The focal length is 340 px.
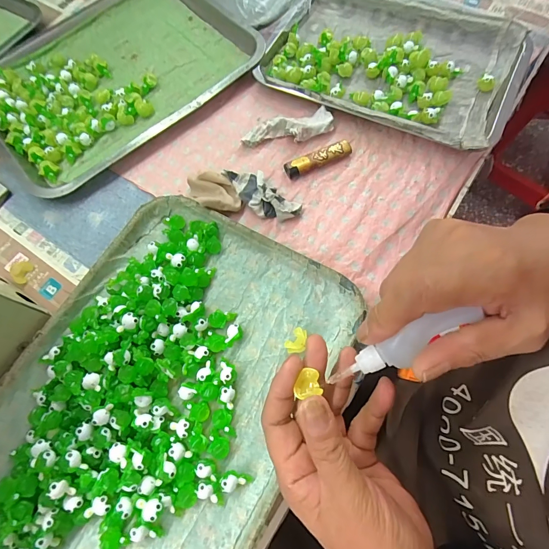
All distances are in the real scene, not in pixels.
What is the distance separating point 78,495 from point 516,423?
0.33m

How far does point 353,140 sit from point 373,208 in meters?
0.10

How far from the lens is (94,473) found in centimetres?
27.9

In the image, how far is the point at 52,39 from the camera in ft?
1.59

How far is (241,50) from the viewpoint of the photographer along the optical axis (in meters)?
0.46

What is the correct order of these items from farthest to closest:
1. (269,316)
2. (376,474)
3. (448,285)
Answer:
(269,316) > (376,474) > (448,285)

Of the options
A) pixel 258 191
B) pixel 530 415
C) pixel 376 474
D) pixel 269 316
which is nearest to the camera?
pixel 530 415

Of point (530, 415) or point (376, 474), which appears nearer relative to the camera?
point (530, 415)

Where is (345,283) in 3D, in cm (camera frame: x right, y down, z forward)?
(6.8, 0.9, 33.1)

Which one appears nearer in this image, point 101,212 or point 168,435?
point 168,435

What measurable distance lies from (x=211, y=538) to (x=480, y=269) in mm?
284

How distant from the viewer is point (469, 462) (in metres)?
0.26

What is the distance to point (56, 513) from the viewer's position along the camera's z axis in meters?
0.27

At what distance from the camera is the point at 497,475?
0.796 ft

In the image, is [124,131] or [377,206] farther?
[124,131]

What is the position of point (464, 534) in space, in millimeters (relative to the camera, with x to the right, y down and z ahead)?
(149, 204, 269)

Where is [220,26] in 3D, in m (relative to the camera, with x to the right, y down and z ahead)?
(-0.075, -0.344, 0.476)

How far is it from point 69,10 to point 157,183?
36.9 centimetres

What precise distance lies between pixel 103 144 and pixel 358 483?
1.473ft

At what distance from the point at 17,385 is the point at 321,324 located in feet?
0.94

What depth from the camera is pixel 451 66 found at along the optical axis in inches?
16.49

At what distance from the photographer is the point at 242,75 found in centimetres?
43.8

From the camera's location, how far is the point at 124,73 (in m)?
0.47
